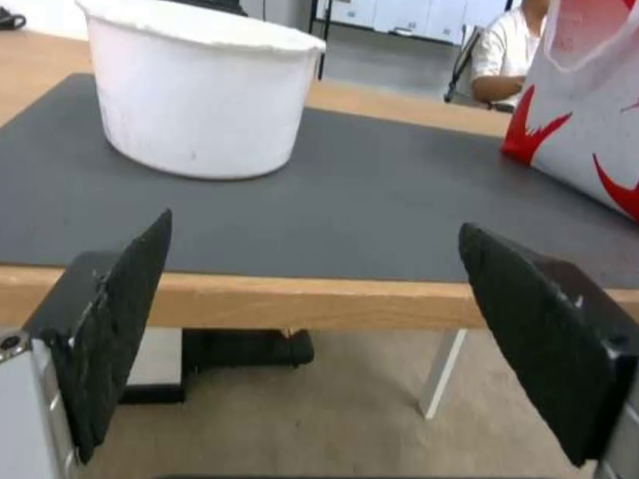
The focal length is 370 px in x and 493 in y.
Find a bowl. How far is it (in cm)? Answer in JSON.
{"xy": [201, 102], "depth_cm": 30.1}
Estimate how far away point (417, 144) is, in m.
0.56
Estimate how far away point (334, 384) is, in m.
1.28
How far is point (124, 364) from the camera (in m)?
0.10
